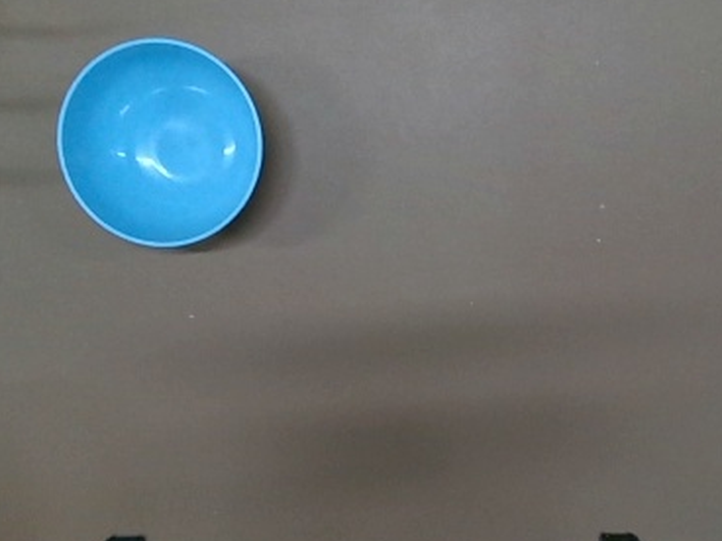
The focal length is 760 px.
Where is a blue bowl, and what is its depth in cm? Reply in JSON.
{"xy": [157, 136], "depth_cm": 53.4}
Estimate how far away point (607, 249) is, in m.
0.551
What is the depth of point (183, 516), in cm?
58.1
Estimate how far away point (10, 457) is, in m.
0.578
